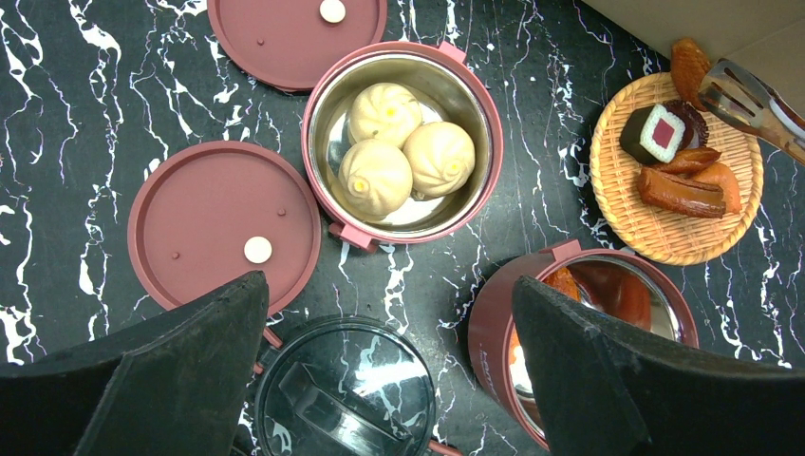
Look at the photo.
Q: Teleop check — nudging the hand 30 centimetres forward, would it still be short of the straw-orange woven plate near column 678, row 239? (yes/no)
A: No.
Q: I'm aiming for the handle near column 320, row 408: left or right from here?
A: left
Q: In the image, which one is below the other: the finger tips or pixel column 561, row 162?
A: The finger tips.
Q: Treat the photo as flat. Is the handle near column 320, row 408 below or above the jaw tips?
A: Below.
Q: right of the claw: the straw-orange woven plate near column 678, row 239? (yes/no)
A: Yes.
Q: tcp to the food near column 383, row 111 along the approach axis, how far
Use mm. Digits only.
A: 187
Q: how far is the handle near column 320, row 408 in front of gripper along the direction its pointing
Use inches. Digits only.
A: 0.3
